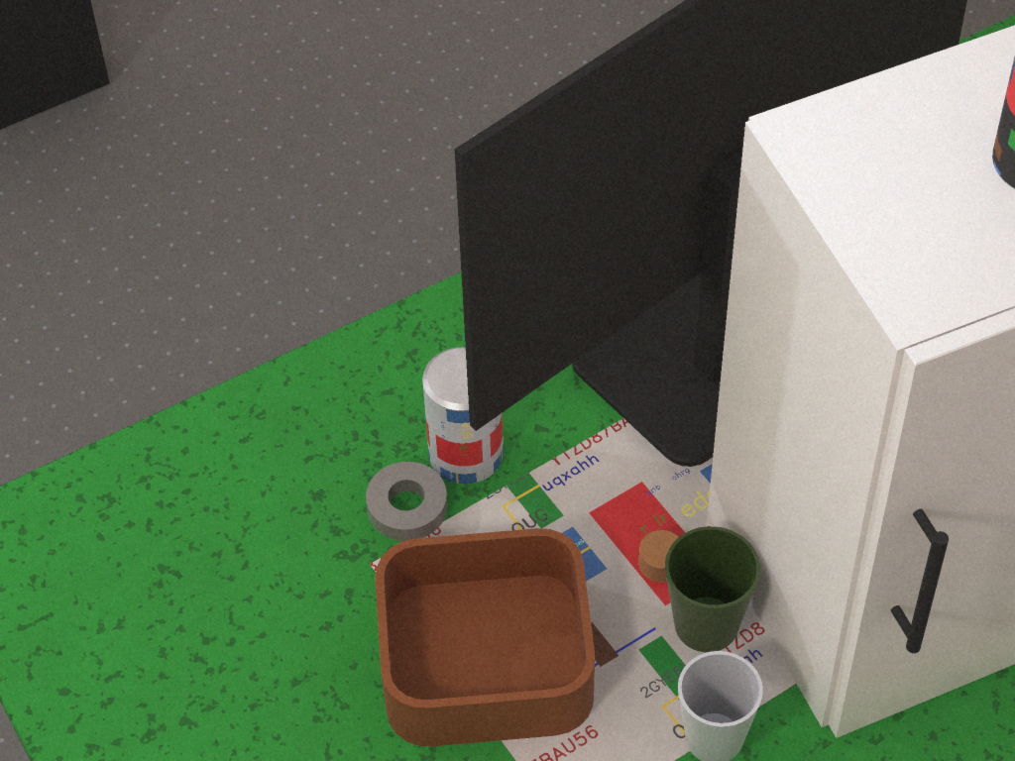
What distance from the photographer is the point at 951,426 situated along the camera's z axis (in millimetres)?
1556

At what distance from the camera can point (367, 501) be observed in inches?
79.33

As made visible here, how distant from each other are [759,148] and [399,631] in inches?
23.17

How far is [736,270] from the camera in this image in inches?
67.42

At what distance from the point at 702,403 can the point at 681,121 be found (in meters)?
0.356

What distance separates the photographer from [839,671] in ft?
5.995

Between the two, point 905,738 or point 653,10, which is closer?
point 905,738

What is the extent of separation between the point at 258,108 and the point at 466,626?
1.339m

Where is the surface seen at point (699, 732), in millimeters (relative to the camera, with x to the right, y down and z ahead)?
(151, 278, 1835)

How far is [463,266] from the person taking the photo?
1.733 metres

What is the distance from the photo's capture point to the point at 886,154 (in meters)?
1.573

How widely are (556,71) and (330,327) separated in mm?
518

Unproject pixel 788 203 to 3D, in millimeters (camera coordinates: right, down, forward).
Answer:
(190, -119, 1568)

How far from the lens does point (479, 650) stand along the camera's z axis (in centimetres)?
194.6

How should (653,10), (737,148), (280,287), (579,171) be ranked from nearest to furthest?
1. (579,171)
2. (737,148)
3. (280,287)
4. (653,10)

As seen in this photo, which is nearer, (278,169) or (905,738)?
(905,738)

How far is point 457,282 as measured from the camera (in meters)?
2.177

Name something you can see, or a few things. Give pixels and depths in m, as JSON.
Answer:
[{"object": "cylinder", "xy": [655, 554], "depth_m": 1.973}, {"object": "can", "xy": [452, 426], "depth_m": 1.971}]
